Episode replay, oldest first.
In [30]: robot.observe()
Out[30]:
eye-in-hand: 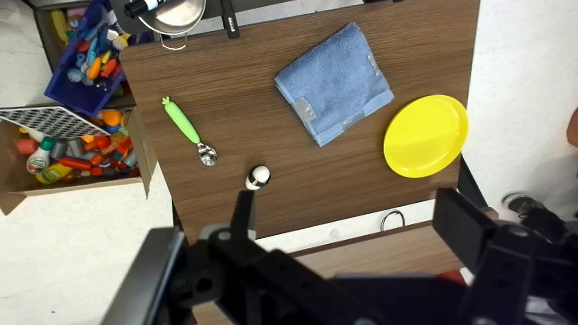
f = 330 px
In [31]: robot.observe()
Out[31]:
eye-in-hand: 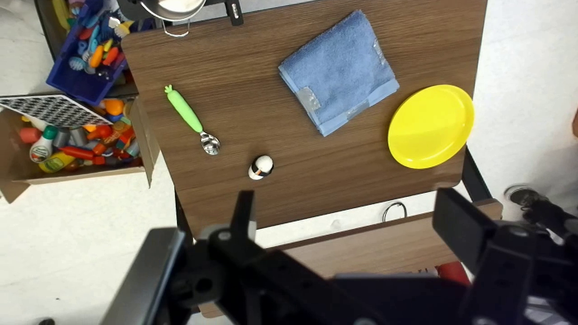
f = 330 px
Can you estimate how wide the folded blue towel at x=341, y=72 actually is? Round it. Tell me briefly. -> Around 16 centimetres across.
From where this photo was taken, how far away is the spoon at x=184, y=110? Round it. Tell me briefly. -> 56 centimetres from the camera.
